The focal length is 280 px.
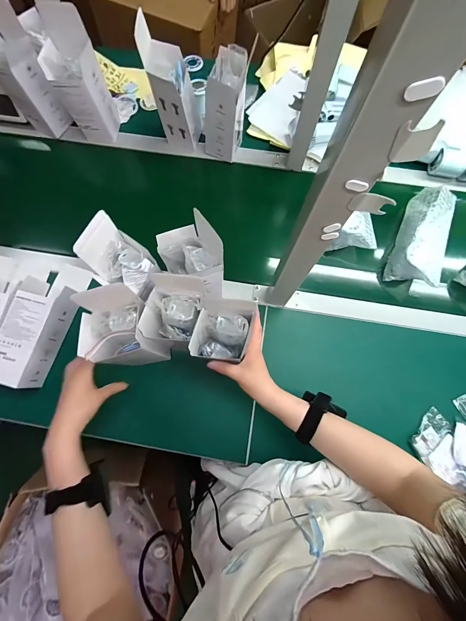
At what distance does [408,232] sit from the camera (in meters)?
0.595

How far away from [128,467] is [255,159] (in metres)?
0.892

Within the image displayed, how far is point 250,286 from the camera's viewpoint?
604mm

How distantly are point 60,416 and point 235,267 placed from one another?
0.712m

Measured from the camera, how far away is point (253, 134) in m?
0.678

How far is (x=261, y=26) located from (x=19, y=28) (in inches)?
47.86

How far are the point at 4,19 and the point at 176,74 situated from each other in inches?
12.96

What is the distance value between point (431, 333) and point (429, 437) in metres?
0.188

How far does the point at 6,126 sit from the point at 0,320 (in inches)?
22.20

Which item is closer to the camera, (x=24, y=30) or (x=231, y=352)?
(x=231, y=352)

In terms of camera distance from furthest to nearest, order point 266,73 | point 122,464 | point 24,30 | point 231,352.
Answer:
point 122,464
point 266,73
point 24,30
point 231,352

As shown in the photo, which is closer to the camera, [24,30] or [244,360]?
[244,360]

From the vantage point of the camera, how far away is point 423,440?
1.722ft

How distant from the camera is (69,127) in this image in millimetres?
679

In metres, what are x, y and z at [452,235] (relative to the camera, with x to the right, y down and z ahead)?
(0.639, -0.223, 0.834)

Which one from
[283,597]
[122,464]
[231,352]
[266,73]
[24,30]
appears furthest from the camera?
[122,464]

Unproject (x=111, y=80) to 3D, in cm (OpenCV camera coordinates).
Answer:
(-33.0, -62.8, 72.6)

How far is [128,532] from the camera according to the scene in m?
0.807

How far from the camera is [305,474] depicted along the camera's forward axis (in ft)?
1.347

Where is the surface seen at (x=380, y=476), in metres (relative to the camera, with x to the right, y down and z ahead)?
(0.182, 0.203, 0.370)

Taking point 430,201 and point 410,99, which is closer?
point 410,99

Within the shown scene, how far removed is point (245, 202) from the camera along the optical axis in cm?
80.9

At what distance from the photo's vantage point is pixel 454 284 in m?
0.612
